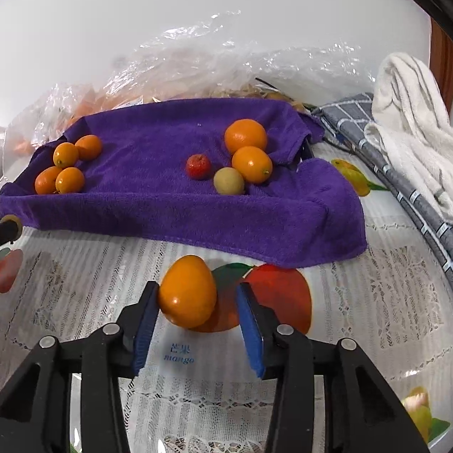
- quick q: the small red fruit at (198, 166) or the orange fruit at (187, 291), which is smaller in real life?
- the small red fruit
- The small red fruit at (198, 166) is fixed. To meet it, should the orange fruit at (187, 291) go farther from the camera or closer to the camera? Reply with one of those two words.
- farther
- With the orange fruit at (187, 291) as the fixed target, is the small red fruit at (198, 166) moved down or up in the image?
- down
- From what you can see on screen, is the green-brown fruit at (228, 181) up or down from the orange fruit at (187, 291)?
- up
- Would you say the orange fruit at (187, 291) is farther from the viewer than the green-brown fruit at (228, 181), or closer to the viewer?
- closer
